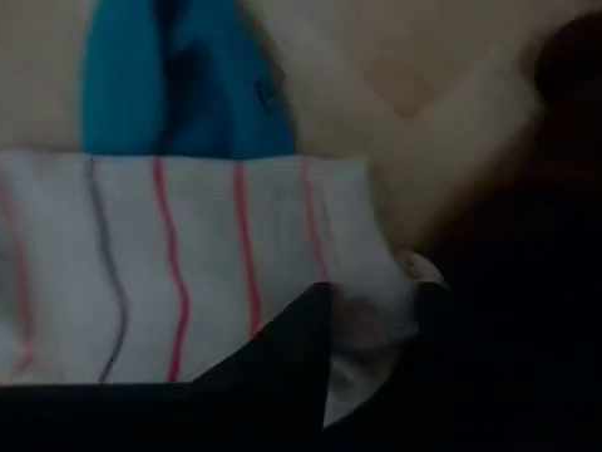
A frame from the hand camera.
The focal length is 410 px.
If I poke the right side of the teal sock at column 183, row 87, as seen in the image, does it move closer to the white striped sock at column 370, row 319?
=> no
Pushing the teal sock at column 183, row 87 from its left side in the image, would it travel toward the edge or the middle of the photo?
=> the middle
